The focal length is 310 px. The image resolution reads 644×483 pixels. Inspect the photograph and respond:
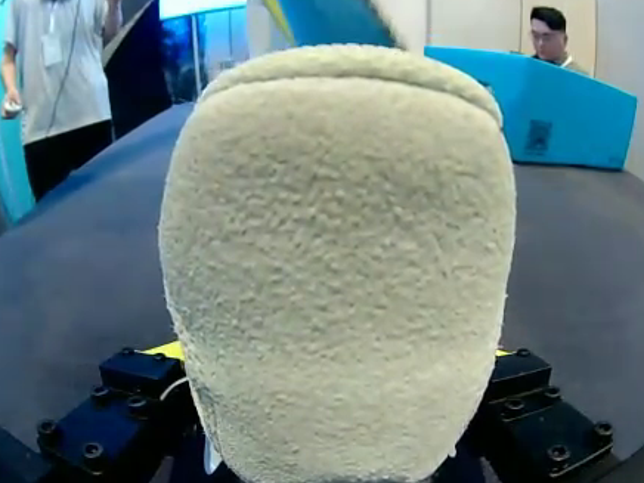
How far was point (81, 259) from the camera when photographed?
195 mm

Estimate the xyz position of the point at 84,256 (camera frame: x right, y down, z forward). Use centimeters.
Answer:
(-19.2, 1.5, 19.8)

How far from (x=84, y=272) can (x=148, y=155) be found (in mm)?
272

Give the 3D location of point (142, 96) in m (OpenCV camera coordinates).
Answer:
(-1.201, -0.940, 1.652)

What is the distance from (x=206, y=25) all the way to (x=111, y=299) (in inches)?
81.32

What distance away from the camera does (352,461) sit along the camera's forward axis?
5.1 cm

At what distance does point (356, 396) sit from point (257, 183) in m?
0.039

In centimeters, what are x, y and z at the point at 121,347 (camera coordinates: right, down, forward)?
(-10.6, 5.8, 13.4)

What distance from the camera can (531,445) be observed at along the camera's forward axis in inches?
1.67

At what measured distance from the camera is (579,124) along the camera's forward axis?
307mm

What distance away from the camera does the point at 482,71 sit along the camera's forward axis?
368 mm

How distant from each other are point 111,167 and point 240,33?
1.729 meters

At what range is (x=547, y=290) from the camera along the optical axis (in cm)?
15.9

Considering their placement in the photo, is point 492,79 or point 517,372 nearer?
point 517,372

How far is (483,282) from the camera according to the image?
0.164 ft

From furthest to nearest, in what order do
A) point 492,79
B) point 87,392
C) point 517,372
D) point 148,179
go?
point 492,79 → point 148,179 → point 87,392 → point 517,372

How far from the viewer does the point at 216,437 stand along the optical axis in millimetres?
59

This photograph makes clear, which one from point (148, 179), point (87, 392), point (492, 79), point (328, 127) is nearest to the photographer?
point (328, 127)

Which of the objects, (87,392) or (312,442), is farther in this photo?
(87,392)

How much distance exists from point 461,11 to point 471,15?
89 mm

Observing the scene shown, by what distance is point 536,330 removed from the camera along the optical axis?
0.136 metres

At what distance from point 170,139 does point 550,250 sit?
21.26 inches

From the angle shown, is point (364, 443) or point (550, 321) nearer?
point (364, 443)
